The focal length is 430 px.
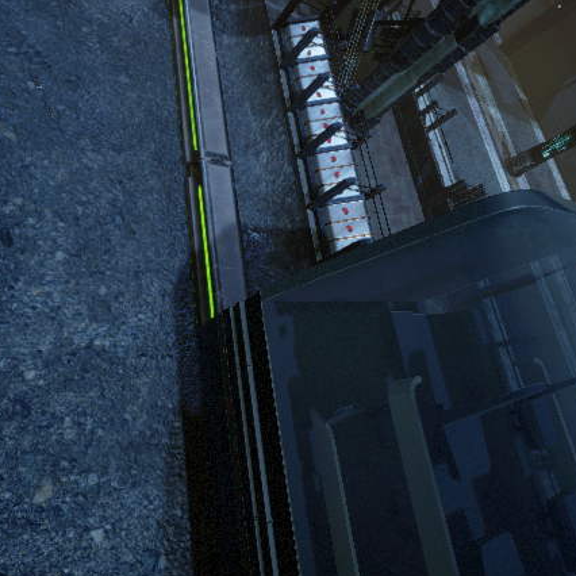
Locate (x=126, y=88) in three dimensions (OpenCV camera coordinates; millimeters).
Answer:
(-3272, -4036, 8206)

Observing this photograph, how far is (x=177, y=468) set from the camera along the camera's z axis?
6.94 metres

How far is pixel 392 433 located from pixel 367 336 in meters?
1.36

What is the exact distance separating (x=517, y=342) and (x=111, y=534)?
321 inches

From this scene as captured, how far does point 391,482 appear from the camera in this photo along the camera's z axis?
5999 mm

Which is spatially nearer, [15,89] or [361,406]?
[361,406]

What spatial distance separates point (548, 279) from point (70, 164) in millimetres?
14117

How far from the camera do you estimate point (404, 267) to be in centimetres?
416

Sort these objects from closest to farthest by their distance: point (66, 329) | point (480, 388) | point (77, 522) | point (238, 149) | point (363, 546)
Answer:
1. point (480, 388)
2. point (363, 546)
3. point (77, 522)
4. point (66, 329)
5. point (238, 149)

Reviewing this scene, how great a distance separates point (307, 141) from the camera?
905 cm

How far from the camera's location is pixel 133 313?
714 cm

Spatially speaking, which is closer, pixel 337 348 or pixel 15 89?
pixel 337 348

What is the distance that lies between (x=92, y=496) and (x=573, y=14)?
2352 cm

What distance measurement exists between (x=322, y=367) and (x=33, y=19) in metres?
8.15

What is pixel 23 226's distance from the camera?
21.2 feet

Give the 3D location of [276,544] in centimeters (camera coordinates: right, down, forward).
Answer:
(-12, 242, 448)

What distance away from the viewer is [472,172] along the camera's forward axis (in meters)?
13.6

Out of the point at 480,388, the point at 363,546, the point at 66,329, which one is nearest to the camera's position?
the point at 480,388

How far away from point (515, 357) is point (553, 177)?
10.1m

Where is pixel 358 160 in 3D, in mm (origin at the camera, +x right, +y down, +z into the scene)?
(1706, -3115, 10231)

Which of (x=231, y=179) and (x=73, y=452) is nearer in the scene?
(x=73, y=452)

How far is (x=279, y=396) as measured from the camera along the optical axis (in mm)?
4455

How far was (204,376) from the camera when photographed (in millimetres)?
6107
